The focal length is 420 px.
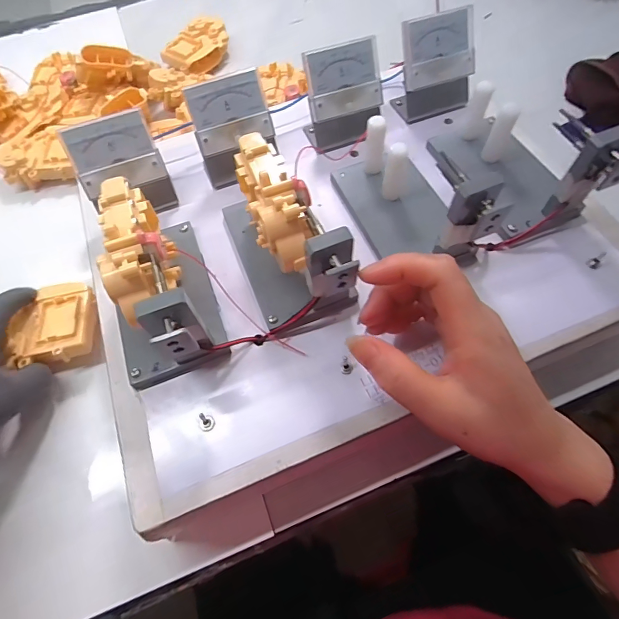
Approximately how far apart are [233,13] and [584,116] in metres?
0.524

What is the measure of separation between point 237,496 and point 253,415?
8.5cm

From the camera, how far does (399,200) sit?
334 millimetres

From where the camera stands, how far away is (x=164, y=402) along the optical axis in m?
0.281

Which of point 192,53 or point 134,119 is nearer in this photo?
point 134,119

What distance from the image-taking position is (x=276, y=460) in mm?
264

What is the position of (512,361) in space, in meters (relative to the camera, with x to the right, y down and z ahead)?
(0.107, 0.027, 0.226)

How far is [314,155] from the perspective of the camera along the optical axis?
38.1 cm

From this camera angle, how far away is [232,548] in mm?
311

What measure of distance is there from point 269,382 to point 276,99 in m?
0.359

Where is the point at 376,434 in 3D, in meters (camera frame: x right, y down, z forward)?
(0.051, 0.095, 0.331)

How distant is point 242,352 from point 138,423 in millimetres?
80

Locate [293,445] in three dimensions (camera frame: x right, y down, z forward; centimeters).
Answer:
(-1.1, 8.3, 26.7)

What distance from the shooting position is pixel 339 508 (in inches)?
12.88

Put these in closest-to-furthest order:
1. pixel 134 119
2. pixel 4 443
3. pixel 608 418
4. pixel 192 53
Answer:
1. pixel 134 119
2. pixel 4 443
3. pixel 192 53
4. pixel 608 418

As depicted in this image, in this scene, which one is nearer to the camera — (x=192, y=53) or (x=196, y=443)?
(x=196, y=443)

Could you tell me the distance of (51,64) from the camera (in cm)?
52.1

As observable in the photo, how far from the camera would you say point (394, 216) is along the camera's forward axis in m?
0.329

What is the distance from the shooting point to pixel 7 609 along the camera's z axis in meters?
0.294

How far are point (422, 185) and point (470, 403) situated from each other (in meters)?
0.199

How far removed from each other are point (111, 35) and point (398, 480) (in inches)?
28.40

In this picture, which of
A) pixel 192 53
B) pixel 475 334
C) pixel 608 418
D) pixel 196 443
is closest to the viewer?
pixel 475 334

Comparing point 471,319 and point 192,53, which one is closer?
point 471,319
